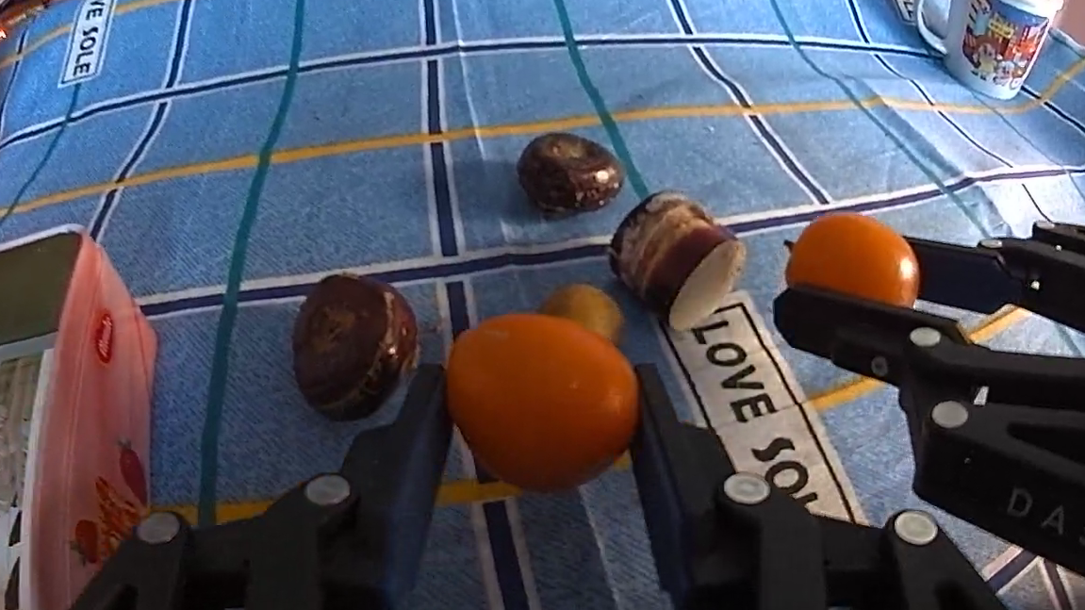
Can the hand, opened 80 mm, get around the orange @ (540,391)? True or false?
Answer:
true
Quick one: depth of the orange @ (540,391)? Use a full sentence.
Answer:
The photo places the orange @ (540,391) at a depth of 100 mm.
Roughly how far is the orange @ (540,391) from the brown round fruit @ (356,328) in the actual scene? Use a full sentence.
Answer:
The brown round fruit @ (356,328) lies at a distance from the orange @ (540,391) of about 62 mm.
